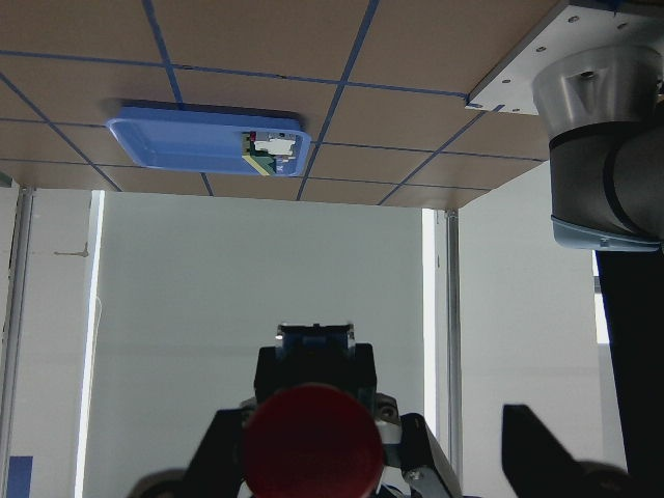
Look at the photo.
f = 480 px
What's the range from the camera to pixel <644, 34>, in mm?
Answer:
Estimated at 543 mm.
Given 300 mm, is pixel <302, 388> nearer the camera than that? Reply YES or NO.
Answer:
YES
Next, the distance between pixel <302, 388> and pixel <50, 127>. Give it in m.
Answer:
Best guess: 0.910 m.
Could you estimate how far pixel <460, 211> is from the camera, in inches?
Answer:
Roughly 58.5 in.
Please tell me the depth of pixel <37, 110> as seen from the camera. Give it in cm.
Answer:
Approximately 79.0 cm.
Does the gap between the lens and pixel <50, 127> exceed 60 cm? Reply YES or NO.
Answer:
YES
